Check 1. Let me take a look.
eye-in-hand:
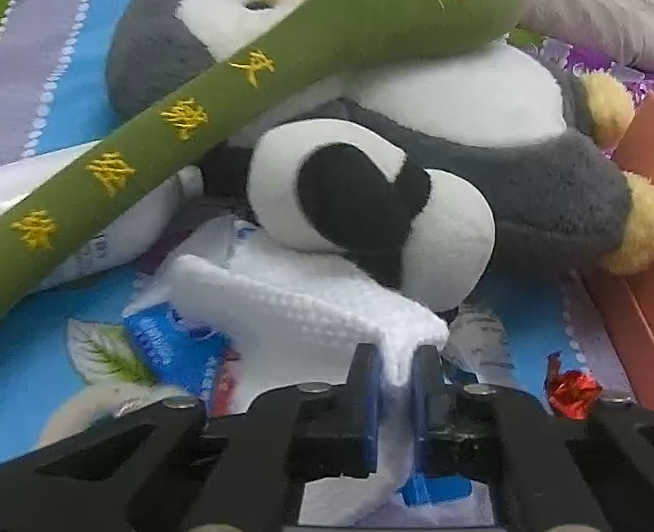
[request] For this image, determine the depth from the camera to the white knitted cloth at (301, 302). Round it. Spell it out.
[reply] Seventeen centimetres.
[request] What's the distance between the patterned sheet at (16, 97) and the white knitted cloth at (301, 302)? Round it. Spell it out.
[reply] Twenty-seven centimetres.
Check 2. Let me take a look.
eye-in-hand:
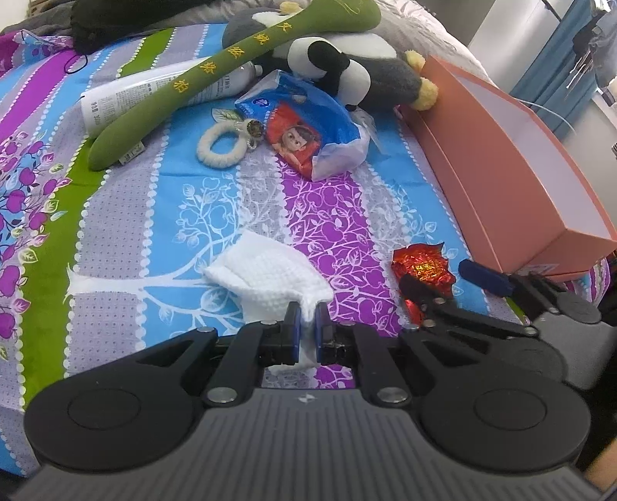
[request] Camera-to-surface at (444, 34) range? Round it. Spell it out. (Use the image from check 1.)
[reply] Twenty-eight centimetres.
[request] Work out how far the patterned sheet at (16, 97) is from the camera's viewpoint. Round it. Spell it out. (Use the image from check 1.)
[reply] Thirty-three centimetres.
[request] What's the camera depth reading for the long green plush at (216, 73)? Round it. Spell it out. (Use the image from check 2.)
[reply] Twenty-six centimetres.
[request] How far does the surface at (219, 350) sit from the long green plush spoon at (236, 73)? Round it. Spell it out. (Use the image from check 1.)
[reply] Eleven centimetres.
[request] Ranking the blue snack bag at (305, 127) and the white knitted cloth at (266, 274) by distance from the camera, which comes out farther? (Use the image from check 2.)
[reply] The blue snack bag.
